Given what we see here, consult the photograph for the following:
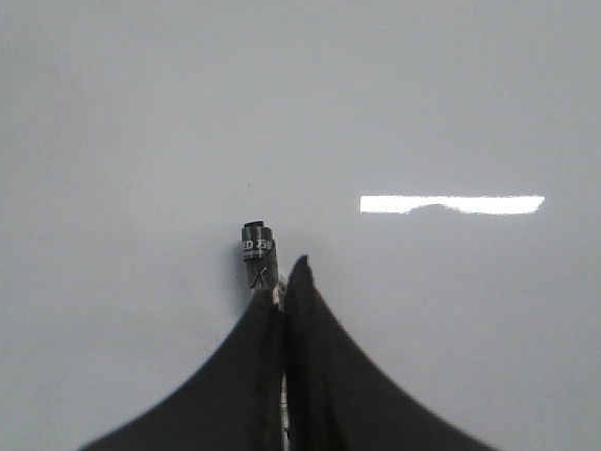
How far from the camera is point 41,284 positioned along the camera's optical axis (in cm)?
35.1

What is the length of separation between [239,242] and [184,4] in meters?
0.170

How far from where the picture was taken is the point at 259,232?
0.317 metres

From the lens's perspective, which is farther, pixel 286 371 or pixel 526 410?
pixel 526 410

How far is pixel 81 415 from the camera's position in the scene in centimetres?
34.8

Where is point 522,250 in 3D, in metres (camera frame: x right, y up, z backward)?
(0.143, -0.016, -0.336)

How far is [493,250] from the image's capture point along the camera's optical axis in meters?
0.337

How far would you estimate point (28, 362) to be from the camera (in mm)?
350

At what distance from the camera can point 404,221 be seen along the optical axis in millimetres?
341

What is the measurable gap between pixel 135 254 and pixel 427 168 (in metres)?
0.205

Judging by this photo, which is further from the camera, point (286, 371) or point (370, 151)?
point (370, 151)

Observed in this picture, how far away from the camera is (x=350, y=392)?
77mm

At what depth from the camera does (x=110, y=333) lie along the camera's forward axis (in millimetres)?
348

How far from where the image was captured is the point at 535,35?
0.337 meters

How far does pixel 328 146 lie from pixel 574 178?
159mm

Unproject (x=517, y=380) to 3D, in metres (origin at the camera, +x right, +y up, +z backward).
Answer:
(0.138, -0.099, -0.335)

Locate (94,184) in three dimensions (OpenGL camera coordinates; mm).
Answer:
(-143, 28, -350)

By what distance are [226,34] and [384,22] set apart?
0.356ft

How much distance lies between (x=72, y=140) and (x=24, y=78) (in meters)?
0.056

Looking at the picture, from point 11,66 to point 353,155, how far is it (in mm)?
247

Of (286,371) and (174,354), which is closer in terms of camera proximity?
(286,371)
